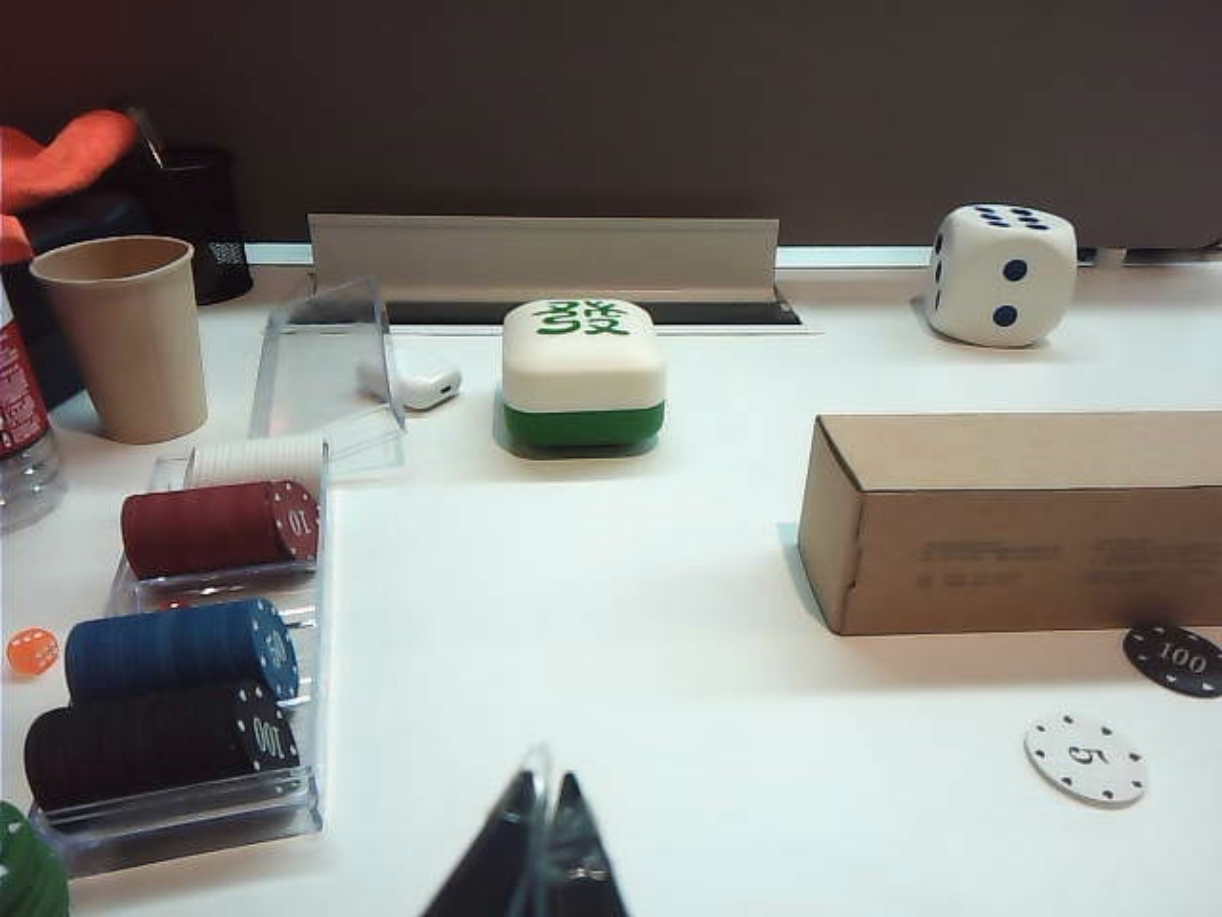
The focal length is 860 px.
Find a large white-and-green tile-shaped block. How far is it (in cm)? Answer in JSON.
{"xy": [583, 373], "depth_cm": 43.5}
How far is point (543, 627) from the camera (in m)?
0.34
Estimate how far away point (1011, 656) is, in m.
0.34
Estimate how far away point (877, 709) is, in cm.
31.1
